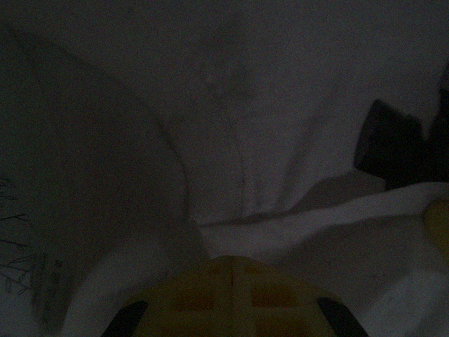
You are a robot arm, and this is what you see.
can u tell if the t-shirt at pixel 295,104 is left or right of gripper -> right
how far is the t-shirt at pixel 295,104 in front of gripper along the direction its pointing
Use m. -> 0.055 m
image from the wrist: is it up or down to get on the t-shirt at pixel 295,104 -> up
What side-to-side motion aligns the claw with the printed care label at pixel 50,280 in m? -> left: 0.057 m
